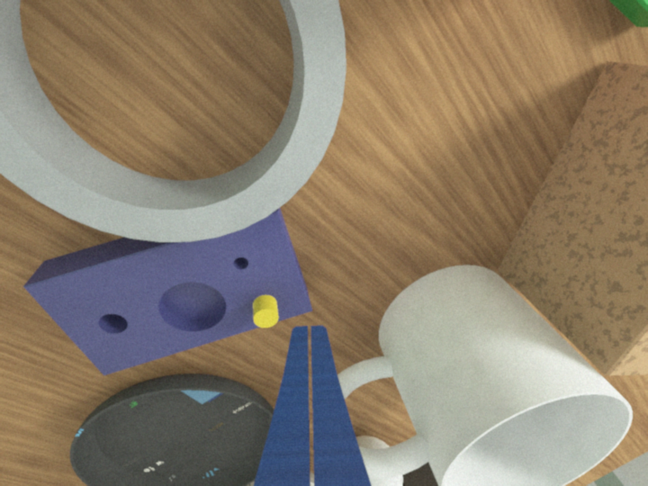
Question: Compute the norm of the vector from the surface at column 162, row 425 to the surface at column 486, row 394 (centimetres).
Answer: 15.9 cm

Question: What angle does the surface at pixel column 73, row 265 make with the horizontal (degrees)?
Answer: 90°

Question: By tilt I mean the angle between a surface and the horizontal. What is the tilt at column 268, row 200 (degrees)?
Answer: 0°

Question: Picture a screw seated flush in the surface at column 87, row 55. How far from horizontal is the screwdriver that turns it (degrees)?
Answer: 90°

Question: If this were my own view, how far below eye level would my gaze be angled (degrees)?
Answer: 57°

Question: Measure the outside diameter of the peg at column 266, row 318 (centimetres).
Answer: 0.9 cm

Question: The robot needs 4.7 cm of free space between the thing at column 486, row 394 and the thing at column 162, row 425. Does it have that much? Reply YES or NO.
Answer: NO

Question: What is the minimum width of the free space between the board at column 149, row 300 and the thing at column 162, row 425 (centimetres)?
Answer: 1.6 cm

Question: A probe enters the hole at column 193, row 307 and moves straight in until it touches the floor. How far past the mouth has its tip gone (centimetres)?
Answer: 0.7 cm

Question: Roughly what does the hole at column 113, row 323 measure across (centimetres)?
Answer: 1.0 cm

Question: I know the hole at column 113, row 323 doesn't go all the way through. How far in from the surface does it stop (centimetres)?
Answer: 0.9 cm

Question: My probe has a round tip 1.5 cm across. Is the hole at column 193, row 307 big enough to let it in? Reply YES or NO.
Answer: YES

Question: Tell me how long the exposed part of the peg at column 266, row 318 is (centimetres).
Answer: 0.8 cm

